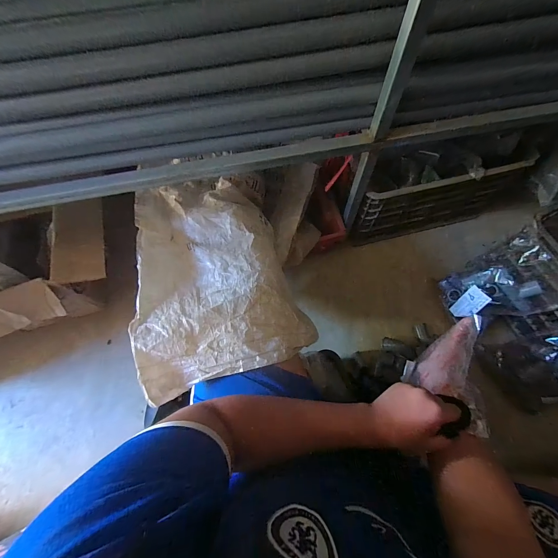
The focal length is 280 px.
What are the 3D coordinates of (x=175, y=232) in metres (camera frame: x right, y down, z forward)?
(-0.235, -0.107, 0.653)

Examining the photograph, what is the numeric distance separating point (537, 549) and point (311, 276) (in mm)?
664

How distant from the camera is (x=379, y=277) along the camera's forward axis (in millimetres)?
905

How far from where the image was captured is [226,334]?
487mm

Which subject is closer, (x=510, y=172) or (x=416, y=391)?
(x=416, y=391)

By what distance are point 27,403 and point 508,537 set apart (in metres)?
1.09

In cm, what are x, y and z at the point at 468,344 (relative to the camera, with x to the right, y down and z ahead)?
(36.1, 12.4, 52.3)

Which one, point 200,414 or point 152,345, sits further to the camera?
point 152,345

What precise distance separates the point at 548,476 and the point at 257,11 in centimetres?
115.6

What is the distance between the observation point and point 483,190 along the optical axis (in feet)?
2.76

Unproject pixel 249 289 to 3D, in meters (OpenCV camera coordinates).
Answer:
(-0.053, 0.020, 0.522)

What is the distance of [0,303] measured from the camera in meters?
0.68

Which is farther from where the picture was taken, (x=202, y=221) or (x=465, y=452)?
(x=202, y=221)

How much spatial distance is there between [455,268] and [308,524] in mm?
879

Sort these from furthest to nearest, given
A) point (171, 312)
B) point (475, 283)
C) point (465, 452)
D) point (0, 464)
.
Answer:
point (0, 464), point (475, 283), point (171, 312), point (465, 452)

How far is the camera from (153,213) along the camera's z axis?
671 mm

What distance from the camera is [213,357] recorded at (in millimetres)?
479

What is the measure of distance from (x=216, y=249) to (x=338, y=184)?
405 millimetres

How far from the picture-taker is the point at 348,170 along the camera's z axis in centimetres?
75.0

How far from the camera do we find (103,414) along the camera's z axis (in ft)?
2.59

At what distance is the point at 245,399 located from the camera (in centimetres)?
39.4

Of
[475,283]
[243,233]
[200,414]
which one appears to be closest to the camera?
[200,414]

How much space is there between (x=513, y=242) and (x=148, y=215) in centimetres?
83.9
